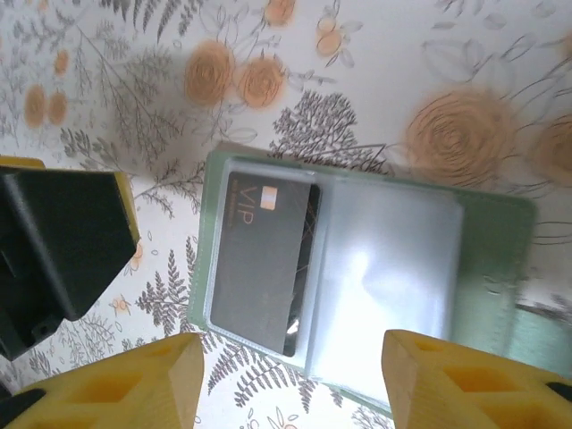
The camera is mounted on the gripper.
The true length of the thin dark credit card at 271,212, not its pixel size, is 0.085 metres.
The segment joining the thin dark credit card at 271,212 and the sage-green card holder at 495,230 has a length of 0.098 metres.
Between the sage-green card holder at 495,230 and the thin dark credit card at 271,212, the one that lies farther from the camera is the thin dark credit card.
